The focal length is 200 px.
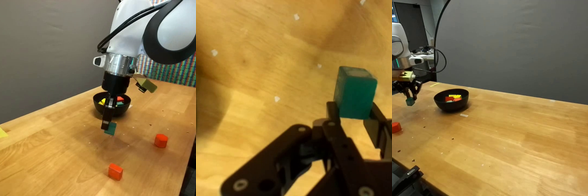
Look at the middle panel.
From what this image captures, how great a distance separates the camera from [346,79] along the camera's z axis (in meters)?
0.144

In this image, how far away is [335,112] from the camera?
14.4 cm

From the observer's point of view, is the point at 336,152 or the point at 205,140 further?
the point at 205,140

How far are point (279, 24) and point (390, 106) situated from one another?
0.513 feet

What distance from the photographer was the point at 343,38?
0.615ft

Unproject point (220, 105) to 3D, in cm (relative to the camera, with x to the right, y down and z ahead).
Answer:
(-7.6, 0.8, 22.2)

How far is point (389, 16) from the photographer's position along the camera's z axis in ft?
0.582

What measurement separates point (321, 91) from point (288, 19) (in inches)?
3.15

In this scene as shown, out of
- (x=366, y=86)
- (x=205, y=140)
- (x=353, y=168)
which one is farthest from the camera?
(x=205, y=140)

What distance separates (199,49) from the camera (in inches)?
7.50

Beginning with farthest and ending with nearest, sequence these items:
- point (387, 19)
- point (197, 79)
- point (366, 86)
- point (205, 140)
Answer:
point (205, 140) → point (197, 79) → point (387, 19) → point (366, 86)

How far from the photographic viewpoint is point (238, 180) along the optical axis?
83 millimetres

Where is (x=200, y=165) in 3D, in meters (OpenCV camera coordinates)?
(-0.117, 0.084, 0.266)

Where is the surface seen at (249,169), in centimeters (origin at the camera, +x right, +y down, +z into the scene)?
(-1.9, 3.1, 9.0)

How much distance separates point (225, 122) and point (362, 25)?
0.178 meters

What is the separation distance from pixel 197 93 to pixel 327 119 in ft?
0.465

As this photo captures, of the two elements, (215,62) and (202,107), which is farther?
(202,107)

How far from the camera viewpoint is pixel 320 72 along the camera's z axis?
0.671ft

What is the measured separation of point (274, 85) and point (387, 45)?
12.1 cm

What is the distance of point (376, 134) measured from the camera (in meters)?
0.137

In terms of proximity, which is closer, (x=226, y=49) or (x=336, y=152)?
(x=336, y=152)

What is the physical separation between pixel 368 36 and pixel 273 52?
0.305ft

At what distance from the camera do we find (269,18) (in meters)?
0.178
